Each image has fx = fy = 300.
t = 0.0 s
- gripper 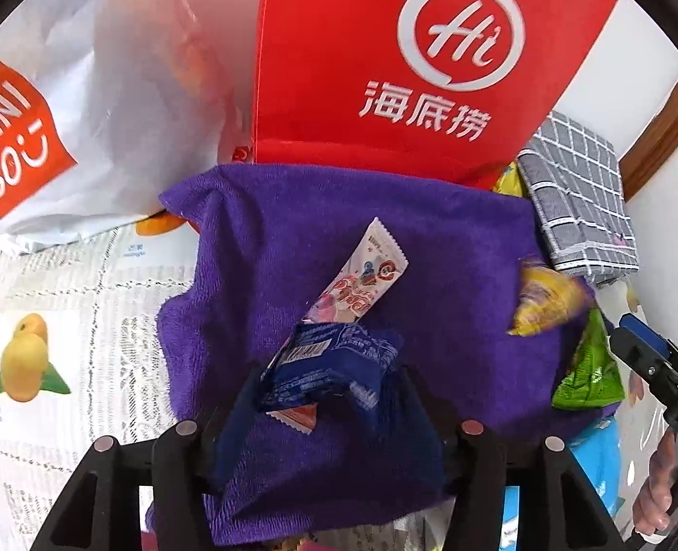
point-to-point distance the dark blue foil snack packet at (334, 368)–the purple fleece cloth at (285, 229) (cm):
11.6
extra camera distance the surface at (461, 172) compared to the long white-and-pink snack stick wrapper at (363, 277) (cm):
6.3
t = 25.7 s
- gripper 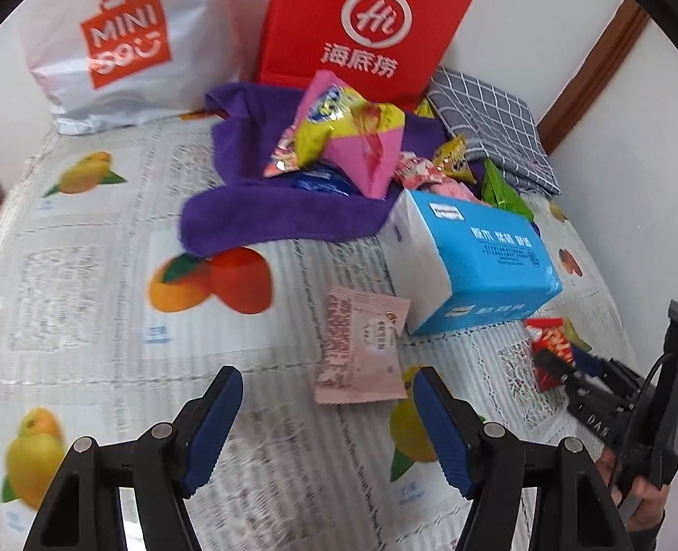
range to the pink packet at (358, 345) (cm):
17.5
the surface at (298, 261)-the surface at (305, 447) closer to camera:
surface at (305, 447)
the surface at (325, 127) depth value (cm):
20.2
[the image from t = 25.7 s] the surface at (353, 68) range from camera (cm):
30.4
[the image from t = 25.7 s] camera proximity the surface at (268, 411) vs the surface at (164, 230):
surface at (268, 411)
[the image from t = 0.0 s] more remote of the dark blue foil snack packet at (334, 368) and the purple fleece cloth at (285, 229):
purple fleece cloth
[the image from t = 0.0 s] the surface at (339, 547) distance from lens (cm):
11.1
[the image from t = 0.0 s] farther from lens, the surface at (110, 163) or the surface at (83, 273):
surface at (83, 273)
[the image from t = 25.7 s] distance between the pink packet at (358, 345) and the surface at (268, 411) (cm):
6.6
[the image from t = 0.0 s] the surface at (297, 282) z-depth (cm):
18.3
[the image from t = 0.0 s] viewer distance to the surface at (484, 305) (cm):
20.9
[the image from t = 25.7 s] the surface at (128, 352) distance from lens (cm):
13.4
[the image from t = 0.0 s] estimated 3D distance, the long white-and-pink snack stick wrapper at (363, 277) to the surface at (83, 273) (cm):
19.2
